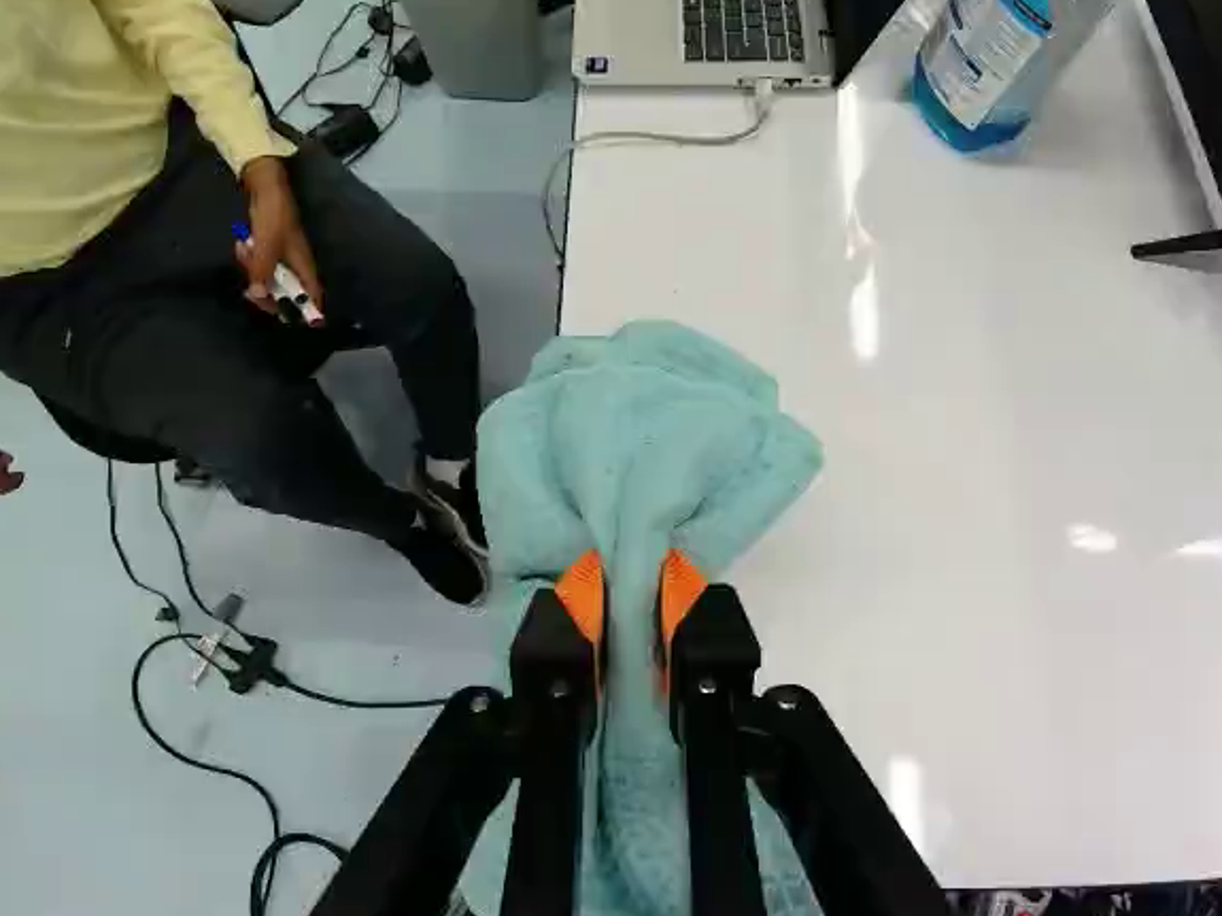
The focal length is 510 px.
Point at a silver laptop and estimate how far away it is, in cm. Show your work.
Location: (651, 26)
Edges: (574, 21), (827, 21)
Size in the image = 827 - 574 = 253 px
Actual size ≈ 22.1 cm
Depth = focal length · actual size / size in the image = 510 · 22.1 / 253 = 44.5 cm
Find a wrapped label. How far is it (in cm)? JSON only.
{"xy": [985, 43], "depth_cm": 35.2}
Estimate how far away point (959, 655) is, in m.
0.314
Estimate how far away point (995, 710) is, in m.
0.306
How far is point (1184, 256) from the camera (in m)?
0.383
